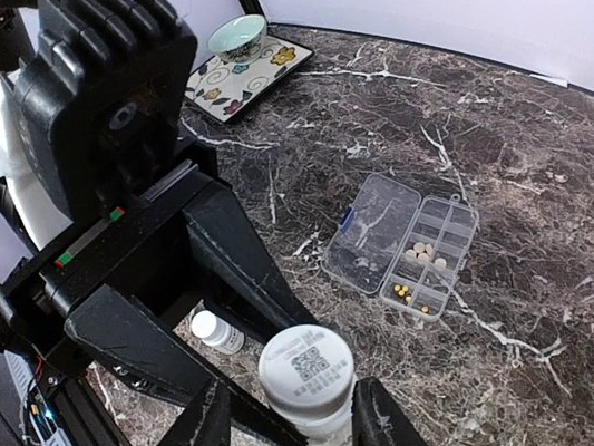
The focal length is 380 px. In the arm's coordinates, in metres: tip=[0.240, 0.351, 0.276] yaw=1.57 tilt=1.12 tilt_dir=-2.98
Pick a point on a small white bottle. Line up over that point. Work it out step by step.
Small white bottle: at (216, 333)
Going straight down, the gripper lands at: (290, 395)
Offset right in the image ≈ -0.144 m
Offset up in the image ≈ 0.094 m
Image right, in the arm's axes = (cos(yaw), sin(yaw)) = (cos(1.57), sin(1.57)) = (0.001, 1.000)
Image up, in the arm's axes = (-sin(yaw), cos(yaw)) = (-1.000, 0.001)
Move = offset right * image right + offset up * image up = -0.144 * (0.001, 1.000) + 0.094 * (-1.000, 0.001) = (-0.094, -0.144) m
New position = tip + move = (0.240, 0.351) + (-0.094, -0.144) = (0.146, 0.207) m
Distance to move = sqrt((-0.094)^2 + (-0.144)^2) = 0.172 m
Lined up already (within 0.02 m)? 0.172 >= 0.02, so no
